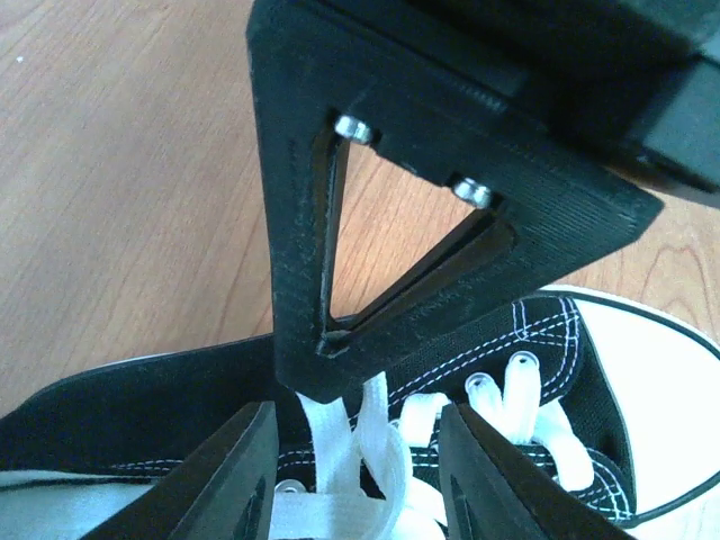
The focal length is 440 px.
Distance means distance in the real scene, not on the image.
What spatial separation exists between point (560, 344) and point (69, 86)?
26.1 centimetres

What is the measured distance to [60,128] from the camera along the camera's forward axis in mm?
216

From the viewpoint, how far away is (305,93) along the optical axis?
0.210 ft

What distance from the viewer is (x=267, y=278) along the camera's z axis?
0.194 meters

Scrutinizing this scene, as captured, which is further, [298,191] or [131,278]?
[131,278]

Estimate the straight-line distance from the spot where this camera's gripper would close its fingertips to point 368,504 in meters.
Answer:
0.031

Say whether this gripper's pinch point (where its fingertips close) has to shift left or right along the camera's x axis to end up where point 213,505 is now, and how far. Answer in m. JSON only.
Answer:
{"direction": "left", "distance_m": 0.021}

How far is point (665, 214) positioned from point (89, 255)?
27.2 centimetres

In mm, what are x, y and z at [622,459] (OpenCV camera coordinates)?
(82, 57, 133)

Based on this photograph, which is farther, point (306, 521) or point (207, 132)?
point (207, 132)

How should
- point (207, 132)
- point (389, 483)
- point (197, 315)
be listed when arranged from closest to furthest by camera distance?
point (389, 483) < point (197, 315) < point (207, 132)

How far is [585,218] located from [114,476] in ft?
0.473

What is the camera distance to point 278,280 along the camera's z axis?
8.8cm

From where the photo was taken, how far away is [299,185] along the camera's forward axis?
7.4 centimetres

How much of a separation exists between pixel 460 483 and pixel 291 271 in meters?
0.053

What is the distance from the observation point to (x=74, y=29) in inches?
9.38

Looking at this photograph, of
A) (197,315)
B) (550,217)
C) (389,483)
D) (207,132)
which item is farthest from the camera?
(207,132)

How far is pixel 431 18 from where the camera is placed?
0.184 feet

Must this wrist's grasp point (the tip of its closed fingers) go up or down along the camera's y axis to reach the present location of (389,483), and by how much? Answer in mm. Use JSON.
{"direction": "down", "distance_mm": 19}

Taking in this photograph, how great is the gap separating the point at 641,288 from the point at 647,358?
69 millimetres

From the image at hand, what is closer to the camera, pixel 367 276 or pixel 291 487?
pixel 291 487

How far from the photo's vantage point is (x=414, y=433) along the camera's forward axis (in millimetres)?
130

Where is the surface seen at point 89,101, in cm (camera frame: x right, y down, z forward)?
(-13.6, -8.7, 22.2)

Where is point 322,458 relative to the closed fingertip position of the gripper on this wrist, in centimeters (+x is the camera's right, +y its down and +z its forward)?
(-1.0, 1.5, 2.2)

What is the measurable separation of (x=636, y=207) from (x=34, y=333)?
213 millimetres

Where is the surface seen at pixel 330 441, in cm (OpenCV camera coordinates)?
(-0.7, 4.5, 11.8)

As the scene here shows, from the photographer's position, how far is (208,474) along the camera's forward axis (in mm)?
64
